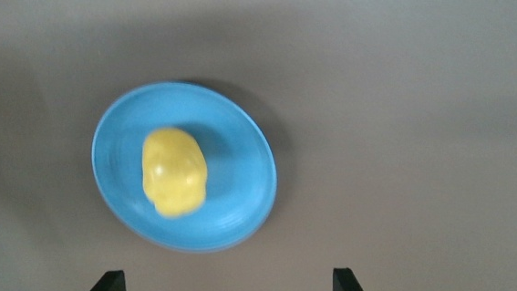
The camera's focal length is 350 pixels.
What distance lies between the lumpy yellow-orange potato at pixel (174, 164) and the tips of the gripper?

approx. 19.8 cm

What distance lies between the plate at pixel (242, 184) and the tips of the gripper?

approx. 23.0 cm

